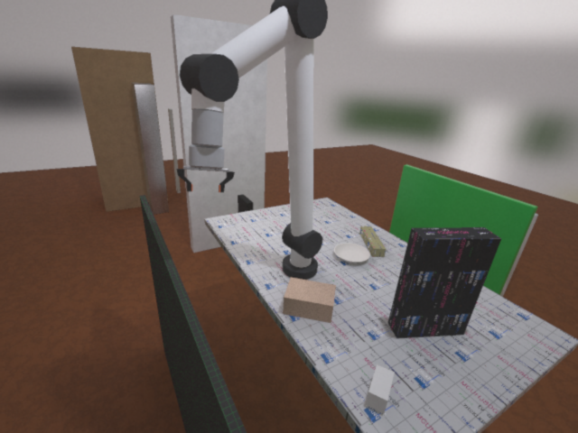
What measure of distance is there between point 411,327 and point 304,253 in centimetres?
35.6

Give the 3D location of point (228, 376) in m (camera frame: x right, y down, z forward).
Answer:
(-0.286, 0.752, 1.443)

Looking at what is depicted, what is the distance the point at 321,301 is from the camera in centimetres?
82.0

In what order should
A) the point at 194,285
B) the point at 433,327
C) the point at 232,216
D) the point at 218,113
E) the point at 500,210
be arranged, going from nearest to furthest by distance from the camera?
the point at 218,113 → the point at 433,327 → the point at 232,216 → the point at 500,210 → the point at 194,285

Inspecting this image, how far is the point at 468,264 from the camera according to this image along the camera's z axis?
28.27 inches

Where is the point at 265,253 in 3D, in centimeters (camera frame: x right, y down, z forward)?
(-8.5, 13.8, 113.4)

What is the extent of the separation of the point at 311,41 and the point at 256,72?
1.53m

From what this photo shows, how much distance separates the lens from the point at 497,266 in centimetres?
173.0

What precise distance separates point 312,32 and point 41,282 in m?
2.25

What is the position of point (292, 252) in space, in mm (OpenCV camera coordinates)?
(10, 116, 1003)

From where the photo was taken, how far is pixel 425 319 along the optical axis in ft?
2.55

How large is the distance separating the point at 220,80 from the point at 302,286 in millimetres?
565

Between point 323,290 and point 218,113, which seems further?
point 323,290

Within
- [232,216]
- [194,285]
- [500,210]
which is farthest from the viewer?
[194,285]

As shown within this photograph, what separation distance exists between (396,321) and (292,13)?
0.77 meters

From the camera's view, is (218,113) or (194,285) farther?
(194,285)

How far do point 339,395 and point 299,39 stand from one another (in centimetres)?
78.3

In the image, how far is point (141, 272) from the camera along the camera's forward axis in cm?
212.8

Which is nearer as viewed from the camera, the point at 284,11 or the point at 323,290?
the point at 284,11

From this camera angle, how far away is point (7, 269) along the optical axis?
2.08 m

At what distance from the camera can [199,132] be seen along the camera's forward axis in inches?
25.91

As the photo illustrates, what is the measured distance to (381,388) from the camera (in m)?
0.62

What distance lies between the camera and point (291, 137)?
32.10 inches
